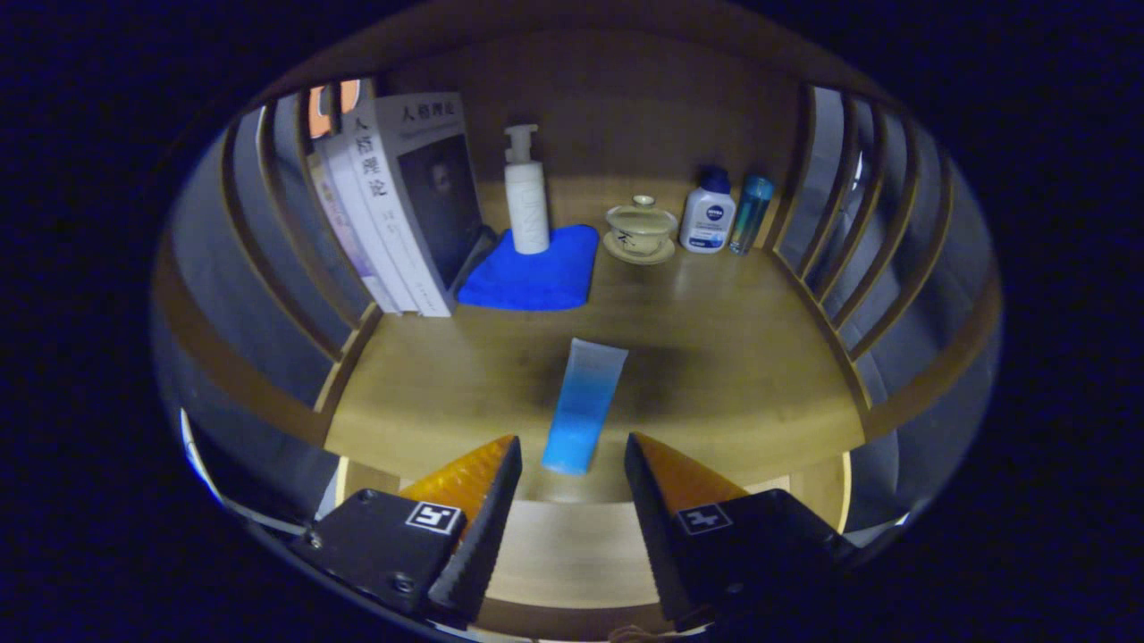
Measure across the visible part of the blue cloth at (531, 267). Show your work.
True size ~ 12.7 cm
Edge pixels: (475, 267), (592, 267)
Size in pixels = 592 - 475 = 117 px
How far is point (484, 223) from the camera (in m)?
0.349
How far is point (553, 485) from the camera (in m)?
0.163
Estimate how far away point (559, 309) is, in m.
0.280
